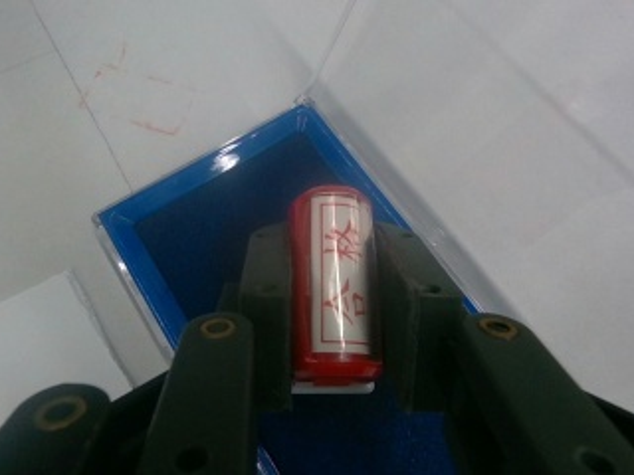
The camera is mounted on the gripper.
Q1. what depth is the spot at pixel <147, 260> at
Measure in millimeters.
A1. 131 mm

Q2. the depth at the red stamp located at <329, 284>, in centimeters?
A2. 8.4 cm

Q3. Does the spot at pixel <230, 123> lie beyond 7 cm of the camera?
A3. yes

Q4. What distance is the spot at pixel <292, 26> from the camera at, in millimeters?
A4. 191 mm

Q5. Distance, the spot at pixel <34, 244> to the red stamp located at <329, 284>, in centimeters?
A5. 12.0 cm

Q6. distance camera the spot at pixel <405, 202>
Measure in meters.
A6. 0.164 m

